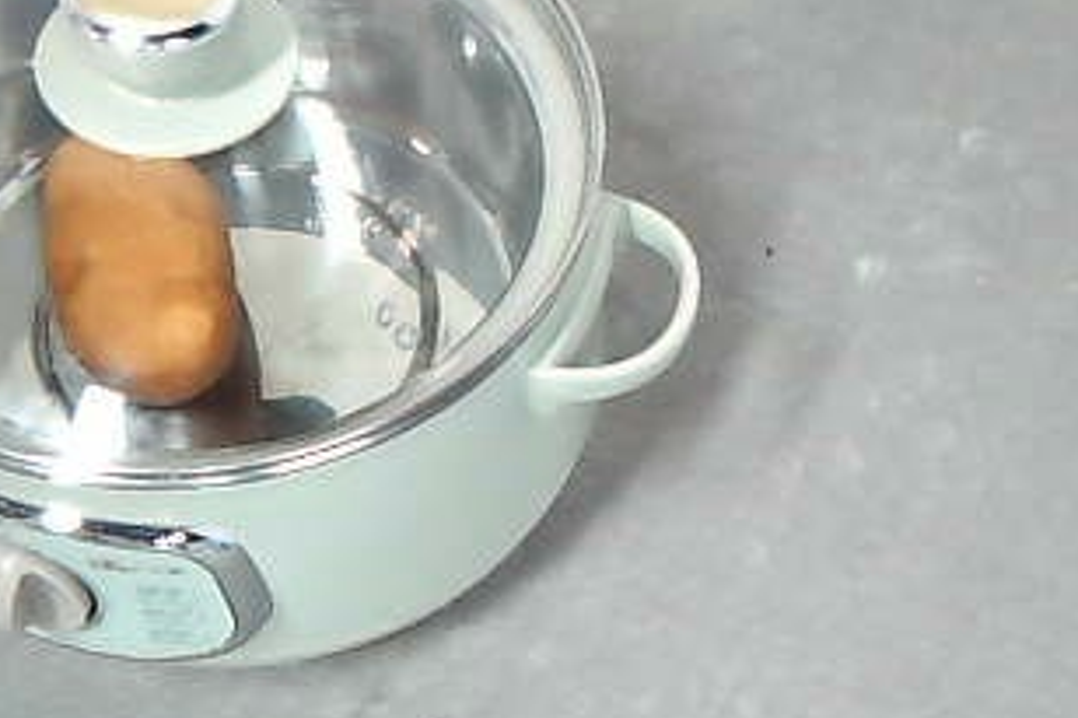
### Would the part of the pot at pixel (358, 558) survive a crop that discards the left half of the image?
A. no
B. yes
A

### If the pot at pixel (358, 558) and the potato at pixel (141, 264) were each packed in a box cut exactly to size, which box would the potato at pixel (141, 264) go into, the bigger box or the smaller box?
A. the smaller box
B. the bigger box
A

### If only the right half of the picture were kept, would the part of the pot at pixel (358, 558) be cropped out?
A. yes
B. no
A

### Would a sleeve tailored to the potato at pixel (141, 264) be too loose on the pot at pixel (358, 558)?
A. yes
B. no
B

